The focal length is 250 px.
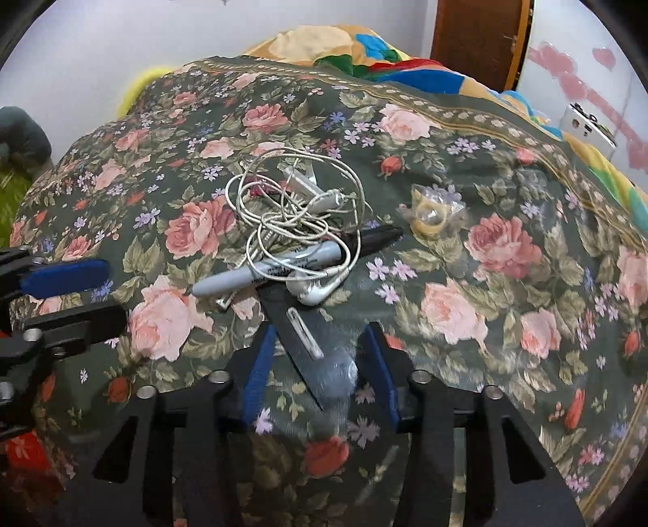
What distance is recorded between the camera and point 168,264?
5.74 inches

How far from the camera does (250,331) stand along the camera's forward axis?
4.81 inches

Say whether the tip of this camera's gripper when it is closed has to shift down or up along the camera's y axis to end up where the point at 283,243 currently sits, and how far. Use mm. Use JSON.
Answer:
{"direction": "up", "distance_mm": 51}

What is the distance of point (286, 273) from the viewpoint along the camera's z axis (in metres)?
0.127

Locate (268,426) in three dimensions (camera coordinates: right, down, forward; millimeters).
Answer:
(-22, 71, 95)

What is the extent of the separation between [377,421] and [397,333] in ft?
0.149

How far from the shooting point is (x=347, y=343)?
118 millimetres

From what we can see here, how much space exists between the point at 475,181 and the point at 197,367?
219 millimetres

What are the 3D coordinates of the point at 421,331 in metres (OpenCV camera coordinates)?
(0.054, 0.033, 0.118)

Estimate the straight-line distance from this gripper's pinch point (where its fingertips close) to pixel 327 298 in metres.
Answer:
0.021

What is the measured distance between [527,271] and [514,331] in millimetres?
42

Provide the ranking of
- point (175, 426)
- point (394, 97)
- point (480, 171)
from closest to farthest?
point (175, 426), point (480, 171), point (394, 97)

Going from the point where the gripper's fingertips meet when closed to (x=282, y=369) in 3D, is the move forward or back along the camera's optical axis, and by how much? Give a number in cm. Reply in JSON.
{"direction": "back", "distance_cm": 1.8}

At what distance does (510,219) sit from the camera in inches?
5.29

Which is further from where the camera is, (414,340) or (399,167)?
(399,167)

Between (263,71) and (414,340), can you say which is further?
(263,71)

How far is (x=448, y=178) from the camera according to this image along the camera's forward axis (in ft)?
0.531

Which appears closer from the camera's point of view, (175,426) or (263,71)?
(175,426)

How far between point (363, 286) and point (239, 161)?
0.162 metres

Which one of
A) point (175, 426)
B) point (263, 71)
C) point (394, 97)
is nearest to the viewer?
point (175, 426)

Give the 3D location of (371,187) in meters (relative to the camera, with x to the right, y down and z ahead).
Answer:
(0.043, -0.062, 0.183)

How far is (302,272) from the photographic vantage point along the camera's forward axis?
0.407ft

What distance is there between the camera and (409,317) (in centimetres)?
12.3

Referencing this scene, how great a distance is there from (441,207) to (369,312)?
0.091m

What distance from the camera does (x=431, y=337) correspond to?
4.58 inches

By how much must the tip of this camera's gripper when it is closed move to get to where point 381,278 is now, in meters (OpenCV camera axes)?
(0.036, -0.030, 0.009)

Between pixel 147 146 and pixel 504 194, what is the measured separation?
1.323 feet
